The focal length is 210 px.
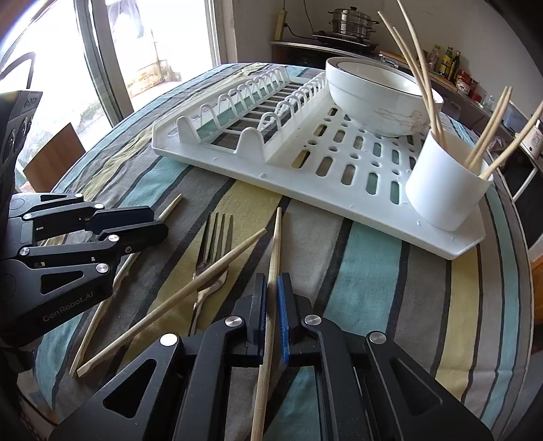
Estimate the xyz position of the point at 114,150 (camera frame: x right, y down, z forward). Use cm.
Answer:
(-23.3, -11.5, 23.3)

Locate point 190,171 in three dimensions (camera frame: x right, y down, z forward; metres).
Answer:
(-0.078, -0.055, 0.189)

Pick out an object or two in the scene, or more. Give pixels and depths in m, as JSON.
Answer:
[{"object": "loose chopstick", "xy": [190, 288], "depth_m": 0.121}, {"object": "metal fork", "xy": [213, 237], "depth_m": 0.148}, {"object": "white cup", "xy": [445, 189], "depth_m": 0.110}, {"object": "white dish rack", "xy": [339, 207], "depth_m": 0.142}]

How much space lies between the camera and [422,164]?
0.127 m

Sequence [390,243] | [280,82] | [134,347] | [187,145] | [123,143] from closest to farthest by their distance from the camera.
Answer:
[134,347] < [390,243] < [187,145] < [123,143] < [280,82]

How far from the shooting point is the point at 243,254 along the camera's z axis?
0.140 metres

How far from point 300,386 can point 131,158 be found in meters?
0.287

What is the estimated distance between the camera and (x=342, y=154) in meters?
0.188

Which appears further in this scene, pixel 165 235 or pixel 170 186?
pixel 170 186

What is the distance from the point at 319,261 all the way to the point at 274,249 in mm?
31

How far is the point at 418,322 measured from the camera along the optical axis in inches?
4.19

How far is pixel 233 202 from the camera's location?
0.541 feet

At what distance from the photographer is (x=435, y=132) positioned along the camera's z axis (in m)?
0.114

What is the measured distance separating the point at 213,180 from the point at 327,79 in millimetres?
179

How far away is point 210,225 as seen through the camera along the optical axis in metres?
0.153

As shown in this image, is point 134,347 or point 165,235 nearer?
point 134,347

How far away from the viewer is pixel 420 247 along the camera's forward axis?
126mm

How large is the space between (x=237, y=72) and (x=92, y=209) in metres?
0.449
